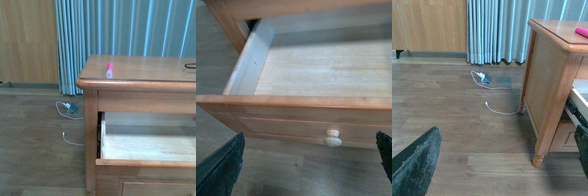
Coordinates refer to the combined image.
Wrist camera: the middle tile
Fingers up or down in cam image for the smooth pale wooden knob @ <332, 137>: Down.
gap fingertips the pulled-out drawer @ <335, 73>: 25 centimetres.
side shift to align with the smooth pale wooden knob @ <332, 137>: Right: 4 centimetres.
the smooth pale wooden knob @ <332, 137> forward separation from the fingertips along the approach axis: 9 centimetres.
